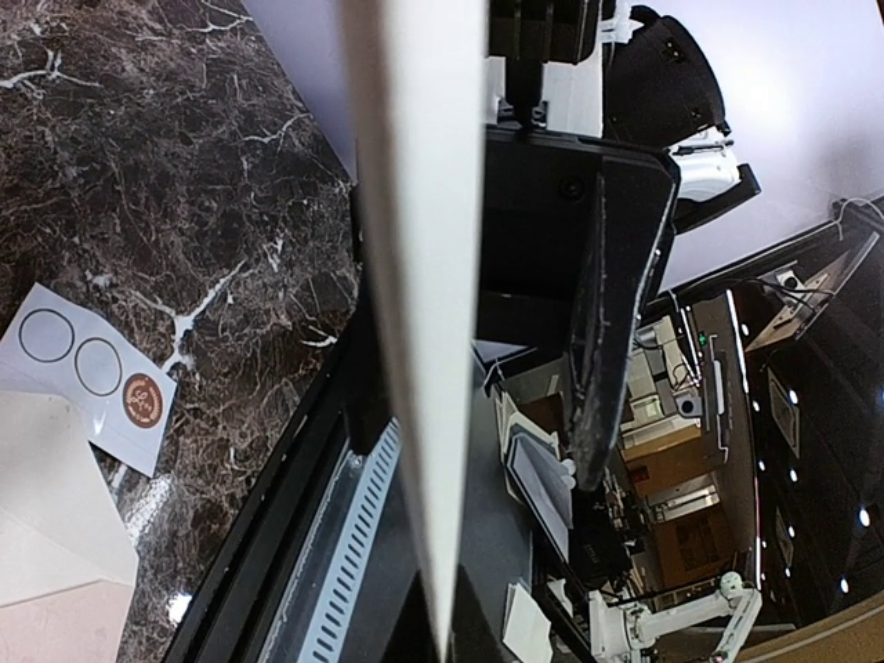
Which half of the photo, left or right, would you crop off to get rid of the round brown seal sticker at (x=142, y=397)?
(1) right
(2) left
2
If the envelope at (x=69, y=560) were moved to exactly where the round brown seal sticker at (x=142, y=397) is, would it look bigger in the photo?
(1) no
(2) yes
1
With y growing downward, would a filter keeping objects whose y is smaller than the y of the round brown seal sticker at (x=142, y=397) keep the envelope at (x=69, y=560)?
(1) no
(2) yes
1
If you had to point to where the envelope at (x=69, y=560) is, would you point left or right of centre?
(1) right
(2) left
2
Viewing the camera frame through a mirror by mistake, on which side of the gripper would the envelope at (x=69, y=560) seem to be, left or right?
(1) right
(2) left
1
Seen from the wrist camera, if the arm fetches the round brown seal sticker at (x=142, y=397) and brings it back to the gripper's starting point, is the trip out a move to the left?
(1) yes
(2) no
1
